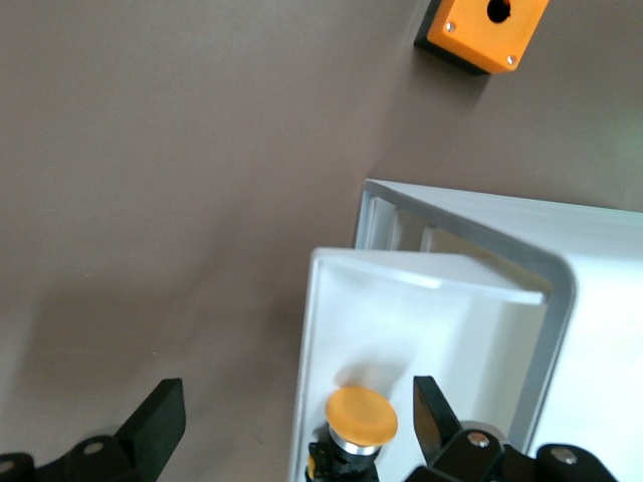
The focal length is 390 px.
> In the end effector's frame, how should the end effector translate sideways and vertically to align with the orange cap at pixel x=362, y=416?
0.030 m right / 0.032 m down
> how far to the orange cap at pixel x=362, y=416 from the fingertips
0.052 m
